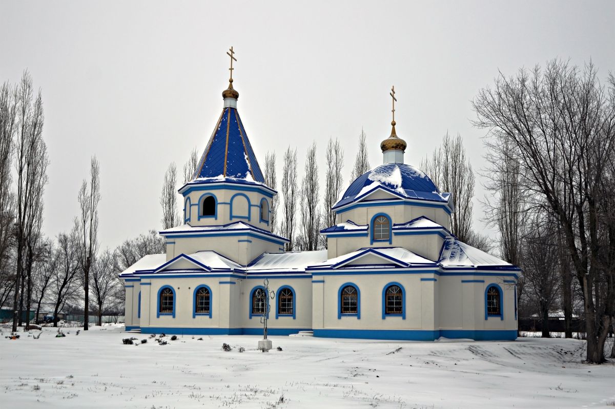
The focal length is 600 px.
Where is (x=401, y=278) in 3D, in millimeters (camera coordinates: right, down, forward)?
(3928, 3072, 25219)

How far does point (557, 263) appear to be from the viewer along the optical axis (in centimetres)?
2325

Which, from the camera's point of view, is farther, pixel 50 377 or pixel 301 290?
pixel 301 290

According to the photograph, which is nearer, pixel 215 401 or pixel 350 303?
pixel 215 401

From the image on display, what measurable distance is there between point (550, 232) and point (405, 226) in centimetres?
756

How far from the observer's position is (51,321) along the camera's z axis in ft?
167

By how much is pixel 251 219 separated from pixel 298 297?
15.3ft

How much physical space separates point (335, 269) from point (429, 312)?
4.32 m

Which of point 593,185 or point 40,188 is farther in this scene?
point 40,188

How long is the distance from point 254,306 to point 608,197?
16.3 metres

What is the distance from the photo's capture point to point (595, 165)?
63.7 ft

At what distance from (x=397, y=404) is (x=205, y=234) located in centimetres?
2073

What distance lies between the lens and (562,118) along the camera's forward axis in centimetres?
2002

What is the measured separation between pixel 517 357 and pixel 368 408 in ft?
41.0

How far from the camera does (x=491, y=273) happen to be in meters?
25.9

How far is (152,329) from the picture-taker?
2858 centimetres

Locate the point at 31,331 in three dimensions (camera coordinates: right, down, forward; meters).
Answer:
(-13.15, 6.06, 28.72)

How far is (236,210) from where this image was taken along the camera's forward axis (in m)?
29.8

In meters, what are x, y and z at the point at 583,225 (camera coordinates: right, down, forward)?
(9.06, 0.68, 19.83)

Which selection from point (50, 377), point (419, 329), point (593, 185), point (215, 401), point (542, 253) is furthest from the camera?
point (542, 253)

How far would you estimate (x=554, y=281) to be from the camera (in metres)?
25.6

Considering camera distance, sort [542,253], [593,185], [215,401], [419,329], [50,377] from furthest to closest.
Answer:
1. [542,253]
2. [419,329]
3. [593,185]
4. [50,377]
5. [215,401]

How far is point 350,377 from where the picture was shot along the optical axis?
13.7m
